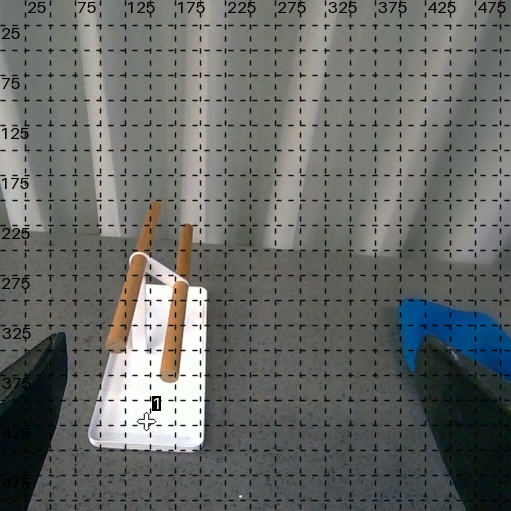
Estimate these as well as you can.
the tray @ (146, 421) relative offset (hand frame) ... 5.9 cm left / 26.9 cm down / 20.1 cm forward.
